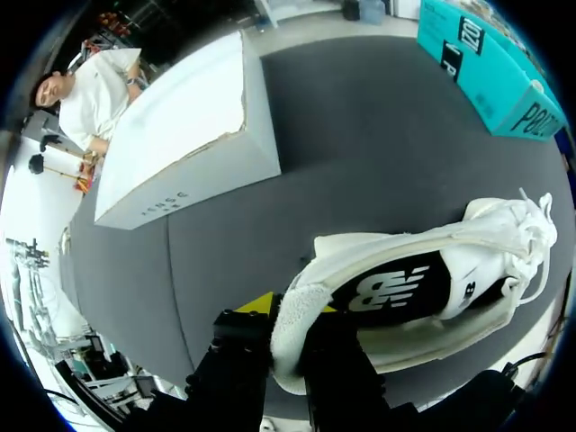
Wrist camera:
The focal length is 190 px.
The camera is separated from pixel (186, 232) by 0.270 metres.
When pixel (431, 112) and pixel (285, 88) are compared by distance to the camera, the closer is pixel (431, 112).
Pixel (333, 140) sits 0.226 metres from the camera.
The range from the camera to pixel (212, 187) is 0.237 metres.
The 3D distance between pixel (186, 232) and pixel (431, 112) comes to 0.426 metres.
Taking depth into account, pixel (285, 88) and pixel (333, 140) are 0.137 metres apart.
